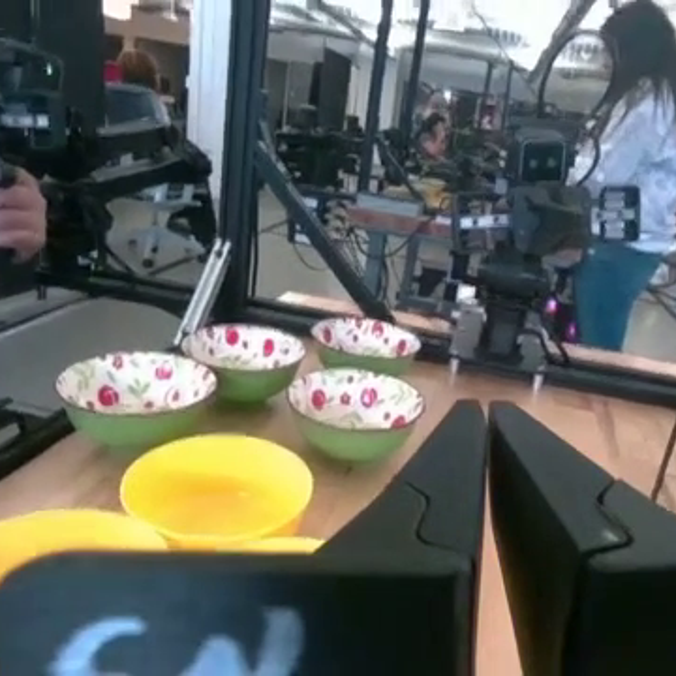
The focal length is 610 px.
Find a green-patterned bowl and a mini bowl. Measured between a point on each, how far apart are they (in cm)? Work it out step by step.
Green-patterned bowl: at (136, 395), depth ≈ 47.4 cm
Mini bowl: at (365, 344), depth ≈ 62.2 cm
Difference across the image ≈ 16.8 cm
Depth difference = 62.2 - 47.4 = 14.8 cm
Straight-line distance = √(difference across the image² + depth difference²) = √(16.8² + 14.8²) = 22.4 cm
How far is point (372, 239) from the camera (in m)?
1.649
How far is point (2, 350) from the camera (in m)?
2.042
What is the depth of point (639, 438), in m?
0.598
